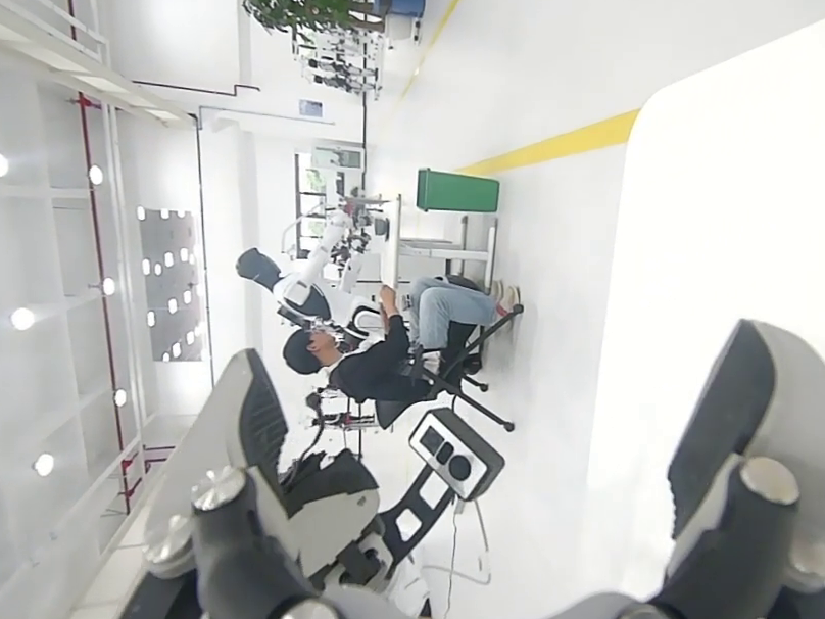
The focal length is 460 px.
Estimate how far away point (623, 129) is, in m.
1.61
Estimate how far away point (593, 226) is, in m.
1.79
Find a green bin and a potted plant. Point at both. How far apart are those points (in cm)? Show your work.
Green bin: pixel (440, 191), depth ≈ 260.0 cm
Potted plant: pixel (300, 0), depth ≈ 449.1 cm
Offset across the image ≈ 287.9 cm
Depth offset = 449.1 - 260.0 = 189.1 cm
Straight-line distance = sqrt(offset across the image^2 + depth offset^2) = sqrt(287.9^2 + 189.1^2) = 344.4 cm
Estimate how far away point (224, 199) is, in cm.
638.9
